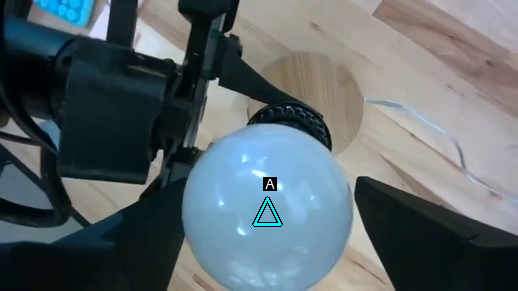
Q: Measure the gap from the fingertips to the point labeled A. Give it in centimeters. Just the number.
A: 2.8
